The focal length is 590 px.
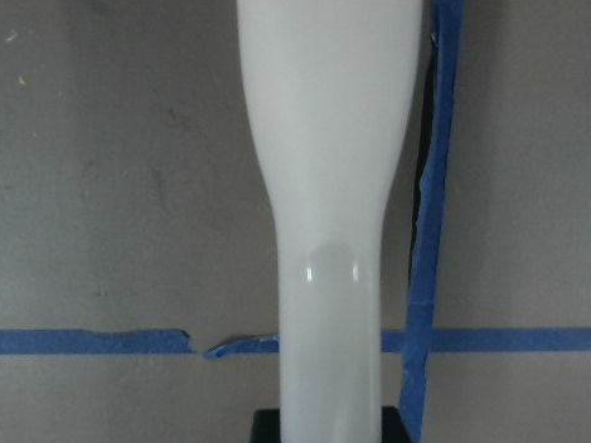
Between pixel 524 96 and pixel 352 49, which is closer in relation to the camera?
pixel 352 49

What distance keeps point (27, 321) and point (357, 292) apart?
5.50 inches

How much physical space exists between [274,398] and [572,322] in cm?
11.4

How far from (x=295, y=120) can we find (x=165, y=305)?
114mm

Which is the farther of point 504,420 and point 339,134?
point 504,420

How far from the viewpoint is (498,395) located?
22.4 cm

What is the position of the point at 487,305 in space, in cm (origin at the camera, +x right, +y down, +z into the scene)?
(6.9, 3.0, 21.3)

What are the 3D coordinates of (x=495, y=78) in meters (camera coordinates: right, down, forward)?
(0.064, -0.046, 0.189)

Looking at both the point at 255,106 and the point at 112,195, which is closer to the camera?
the point at 255,106

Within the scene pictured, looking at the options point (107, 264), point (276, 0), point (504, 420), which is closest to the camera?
point (276, 0)

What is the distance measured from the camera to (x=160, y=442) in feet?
0.73

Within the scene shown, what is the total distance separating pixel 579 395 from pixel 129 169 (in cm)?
18.8

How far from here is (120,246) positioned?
7.85 inches

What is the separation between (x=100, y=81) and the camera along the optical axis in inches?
7.22

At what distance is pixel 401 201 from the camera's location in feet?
0.66

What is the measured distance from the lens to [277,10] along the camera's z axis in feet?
0.36

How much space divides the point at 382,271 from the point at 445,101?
6.1 centimetres

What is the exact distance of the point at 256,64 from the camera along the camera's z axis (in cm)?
11.7

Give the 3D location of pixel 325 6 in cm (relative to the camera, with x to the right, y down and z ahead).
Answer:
(0.6, -4.0, 10.9)

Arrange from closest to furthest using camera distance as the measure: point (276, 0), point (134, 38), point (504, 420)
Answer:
point (276, 0) < point (134, 38) < point (504, 420)

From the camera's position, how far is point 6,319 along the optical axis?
20.5 centimetres

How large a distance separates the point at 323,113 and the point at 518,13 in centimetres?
10.5

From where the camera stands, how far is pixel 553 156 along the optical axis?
198 millimetres
